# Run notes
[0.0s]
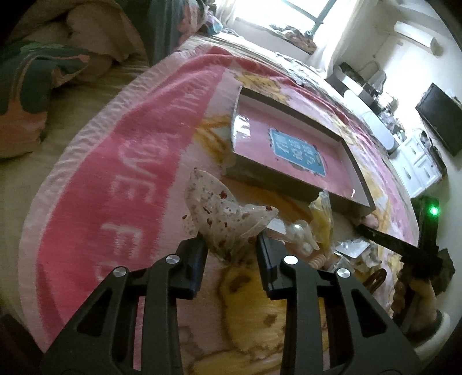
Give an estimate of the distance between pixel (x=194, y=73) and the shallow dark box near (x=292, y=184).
It's about 35.6 centimetres.

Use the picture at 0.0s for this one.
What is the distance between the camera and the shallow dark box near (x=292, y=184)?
Looks like 21.8 centimetres.

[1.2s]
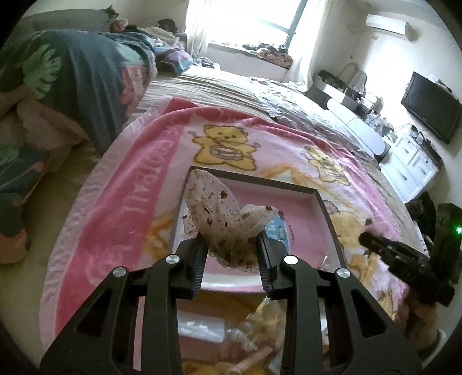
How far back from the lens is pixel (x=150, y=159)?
That's 36.9 centimetres.

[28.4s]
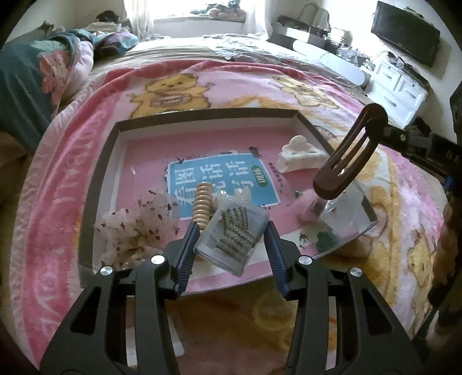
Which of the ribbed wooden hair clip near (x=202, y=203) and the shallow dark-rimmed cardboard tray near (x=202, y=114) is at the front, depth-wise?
the ribbed wooden hair clip

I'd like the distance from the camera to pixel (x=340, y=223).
Close to 15.8 centimetres.

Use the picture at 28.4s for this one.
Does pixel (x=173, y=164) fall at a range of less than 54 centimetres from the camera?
yes

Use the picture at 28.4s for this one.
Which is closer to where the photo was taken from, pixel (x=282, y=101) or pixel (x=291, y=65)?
Pixel (x=282, y=101) is nearer.

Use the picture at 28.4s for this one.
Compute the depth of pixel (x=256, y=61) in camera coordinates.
It's roughly 54.9 centimetres from the lens.

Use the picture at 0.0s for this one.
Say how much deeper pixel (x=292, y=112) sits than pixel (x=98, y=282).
Just about 26.6 centimetres.

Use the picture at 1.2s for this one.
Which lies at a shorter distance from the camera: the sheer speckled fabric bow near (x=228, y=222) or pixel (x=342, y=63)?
The sheer speckled fabric bow near (x=228, y=222) is closest.

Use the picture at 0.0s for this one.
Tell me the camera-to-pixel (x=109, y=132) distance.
I'd estimate 19.5 centimetres.

